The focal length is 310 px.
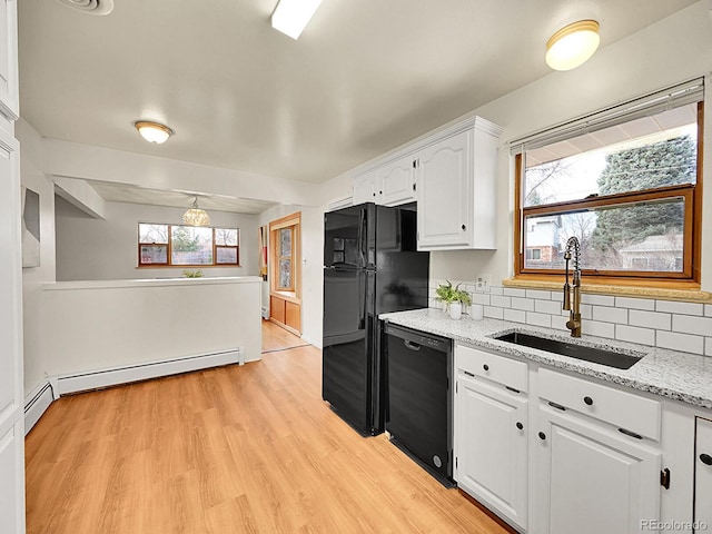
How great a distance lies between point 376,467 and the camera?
2.01m

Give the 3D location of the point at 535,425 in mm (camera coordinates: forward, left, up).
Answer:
(1398, -815, -719)

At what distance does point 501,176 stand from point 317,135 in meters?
1.66

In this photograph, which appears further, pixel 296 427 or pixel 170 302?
pixel 170 302

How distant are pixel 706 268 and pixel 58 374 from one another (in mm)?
4942

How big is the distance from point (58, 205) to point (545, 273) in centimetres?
673

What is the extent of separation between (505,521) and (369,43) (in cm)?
258

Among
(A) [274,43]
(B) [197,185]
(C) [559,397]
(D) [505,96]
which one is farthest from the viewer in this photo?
(B) [197,185]

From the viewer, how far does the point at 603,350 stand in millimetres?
1562

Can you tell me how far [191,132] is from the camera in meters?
2.81

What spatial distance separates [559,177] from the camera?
1.98 metres

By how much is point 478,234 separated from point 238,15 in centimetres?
180

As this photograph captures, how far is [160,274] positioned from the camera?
6.14 metres

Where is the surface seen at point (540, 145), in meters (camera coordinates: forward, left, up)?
(2.01, -1.20, 0.79)

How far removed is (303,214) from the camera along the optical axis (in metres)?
5.02

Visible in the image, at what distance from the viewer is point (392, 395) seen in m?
2.24

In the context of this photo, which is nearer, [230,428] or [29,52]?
[29,52]

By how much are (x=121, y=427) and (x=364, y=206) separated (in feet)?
8.61

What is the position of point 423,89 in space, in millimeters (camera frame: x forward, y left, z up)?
(2105, -459, 1211)

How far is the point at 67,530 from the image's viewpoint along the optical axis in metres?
1.53

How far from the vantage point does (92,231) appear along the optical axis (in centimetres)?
550

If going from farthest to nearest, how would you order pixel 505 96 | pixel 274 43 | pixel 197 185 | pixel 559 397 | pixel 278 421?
pixel 197 185 > pixel 278 421 > pixel 505 96 > pixel 274 43 > pixel 559 397

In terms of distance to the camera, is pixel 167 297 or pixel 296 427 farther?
pixel 167 297
